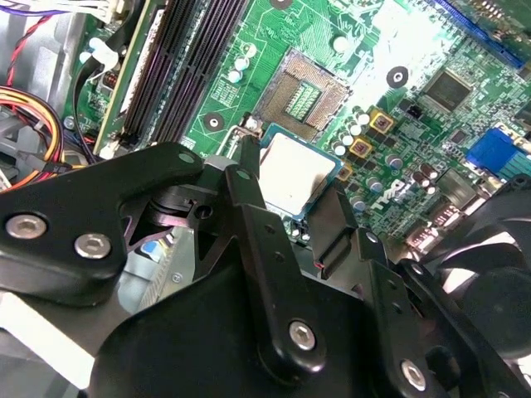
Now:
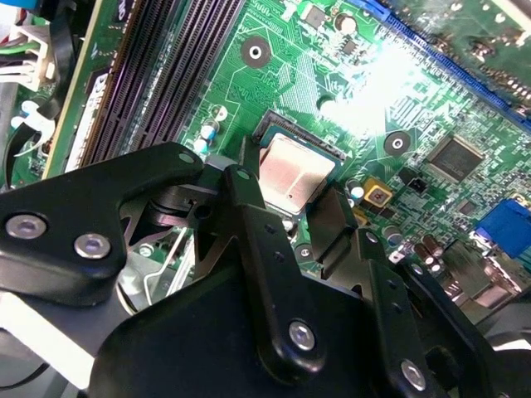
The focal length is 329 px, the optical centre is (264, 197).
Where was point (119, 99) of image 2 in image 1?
[168, 35]
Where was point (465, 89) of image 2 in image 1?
[455, 27]
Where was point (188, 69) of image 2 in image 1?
[225, 10]
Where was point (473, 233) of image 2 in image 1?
[464, 161]
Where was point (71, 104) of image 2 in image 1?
[139, 32]
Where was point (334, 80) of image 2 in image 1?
[345, 19]
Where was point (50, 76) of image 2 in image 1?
[119, 11]
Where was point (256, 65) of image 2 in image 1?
[281, 7]
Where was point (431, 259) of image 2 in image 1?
[427, 182]
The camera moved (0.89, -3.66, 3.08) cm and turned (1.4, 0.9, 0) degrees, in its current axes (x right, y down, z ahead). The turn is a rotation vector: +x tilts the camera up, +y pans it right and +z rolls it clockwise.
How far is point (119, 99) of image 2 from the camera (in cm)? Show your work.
Match in image 1: (168, 35)
Lens distortion: small
Without the rotation = (168, 35) rotated by (-1.4, -0.9, 0) degrees = (164, 44)
Disparity in y = 44 − 99 = -55 px
Pixels from centre = 44 − 197 = -153 px
Depth = (focal length × move down − pixels from centre × move ahead) ÷ disparity = (329 × (-3.66) − (-153) × 3.08) ÷ (-55) = (-1204.14 − (-471.24)) ÷ (-55) = -732.9 ÷ (-55) = 13.3 cm
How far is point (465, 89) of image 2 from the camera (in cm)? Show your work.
Match in image 1: (455, 27)
Lens distortion: small
Without the rotation = (455, 27) rotated by (-1.4, -0.9, 0) degrees = (446, 39)
Disparity in y = 39 − 89 = -50 px
Pixels from centre = 39 − 197 = -158 px
Depth = (focal length × move down − pixels from centre × move ahead) ÷ disparity = (329 × (-3.66) − (-158) × 3.08) ÷ (-50) = (-1204.14 − (-486.64)) ÷ (-50) = -717.5 ÷ (-50) = 14.3 cm
